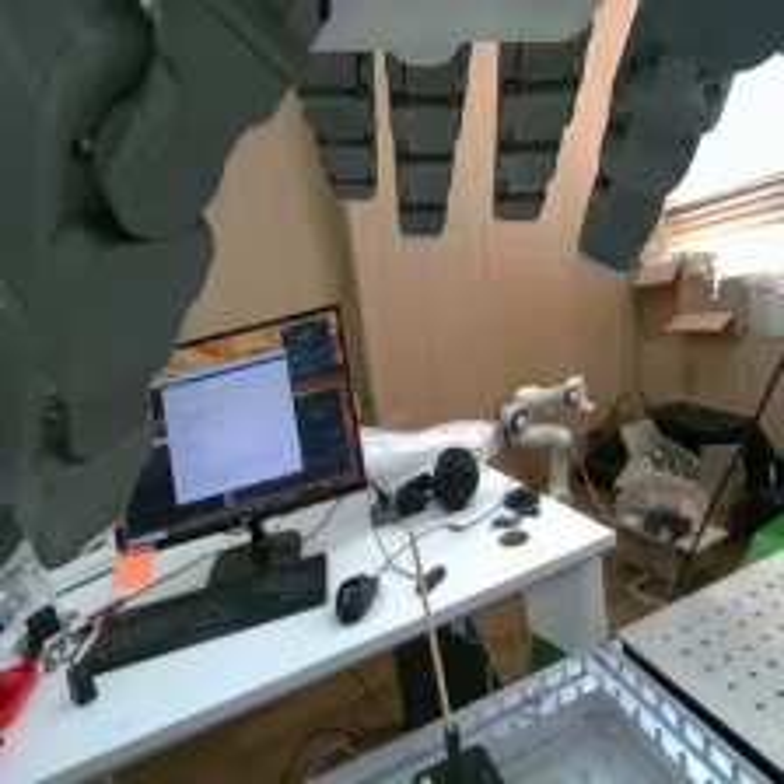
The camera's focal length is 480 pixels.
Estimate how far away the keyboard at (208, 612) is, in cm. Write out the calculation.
Physical span: about 42.0 cm
Edges: (92, 648), (323, 577)
Span in the image = sqrt((323 - 92)^2 + (648 - 577)^2) = 242 px
Depth = focal length * physical span / span in the image = 480 * 42.0 / 242 = 83.3 cm
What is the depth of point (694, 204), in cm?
304.7
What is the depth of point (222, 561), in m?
1.072
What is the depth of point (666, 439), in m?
2.424
